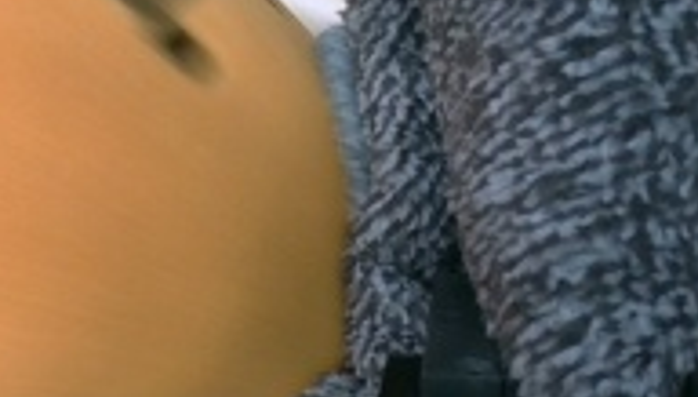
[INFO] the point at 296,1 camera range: 19.0 centimeters
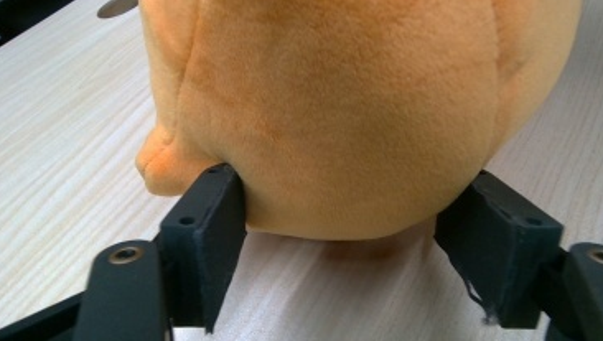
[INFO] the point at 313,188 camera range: 8.2 centimeters
